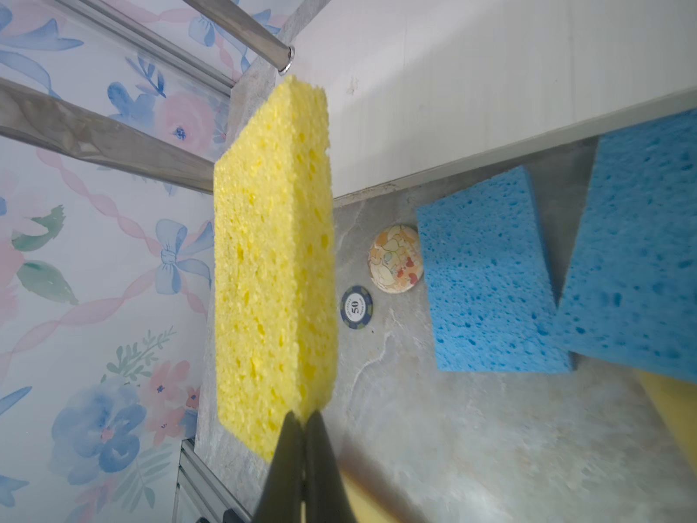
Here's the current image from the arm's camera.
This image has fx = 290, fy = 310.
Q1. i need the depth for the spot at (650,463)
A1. 166 mm.

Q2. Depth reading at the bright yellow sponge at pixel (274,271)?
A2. 98 mm.

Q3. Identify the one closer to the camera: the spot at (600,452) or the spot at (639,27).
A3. The spot at (639,27).

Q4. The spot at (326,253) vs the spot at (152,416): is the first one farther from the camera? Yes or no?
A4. No.

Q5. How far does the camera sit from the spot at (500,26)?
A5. 176 mm.

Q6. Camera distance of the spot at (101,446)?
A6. 436 mm.

